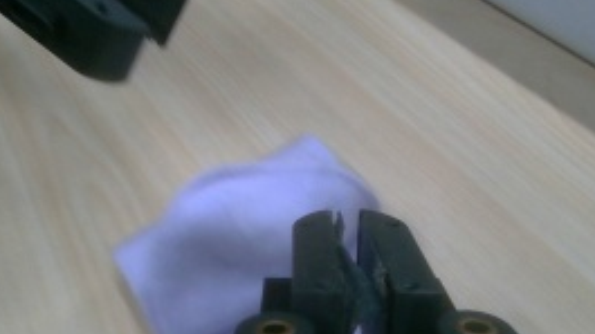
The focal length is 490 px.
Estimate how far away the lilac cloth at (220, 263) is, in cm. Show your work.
Real size ≈ 9.5 cm
Endpoints: (151, 326), (336, 160)
Size in the image = sqrt((336 - 151)^2 + (326 - 160)^2) = 249 px
Distance from the camera = focal length * real size / size in the image = 490 * 9.5 / 249 = 18.7 cm
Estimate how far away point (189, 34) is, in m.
0.250
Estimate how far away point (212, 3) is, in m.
0.261
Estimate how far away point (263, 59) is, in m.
0.235
